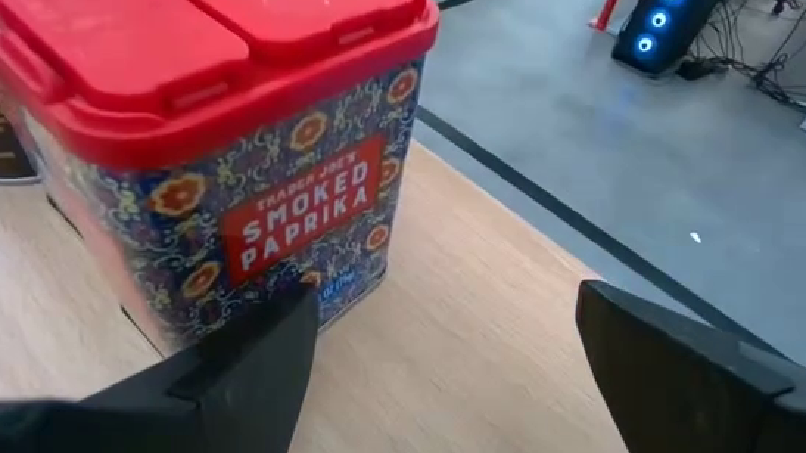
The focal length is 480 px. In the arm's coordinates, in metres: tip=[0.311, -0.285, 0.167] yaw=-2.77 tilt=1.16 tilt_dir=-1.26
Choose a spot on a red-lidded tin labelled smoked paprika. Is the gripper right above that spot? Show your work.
Red-lidded tin labelled smoked paprika: pixel (217, 146)
Spot straight below the gripper: (433, 361)
Offset right in the image ≈ -0.042 m
Offset up in the image ≈ -0.012 m (measured in the arm's xy plane; from this camera angle, the point appears above the landing spot)
Image right, in the arm's axes = (cos(yaw), sin(yaw)) = (cos(-2.77), sin(-2.77)) = (-0.932, -0.363)
Image up, in the arm's axes = (-sin(yaw), cos(yaw)) = (0.363, -0.932)
Move = offset right × image right + offset up × image up = -0.042 × (-0.932, -0.363) + (-0.012) × (0.363, -0.932) = (0.035, 0.026) m
Target = tip + move = (0.311, -0.285) + (0.035, 0.026) = (0.346, -0.259) m
Distance to move = √(0.035² + 0.026²) = 0.044 m
Lined up (within 0.02 m)? 0.044 ≥ 0.02, so no
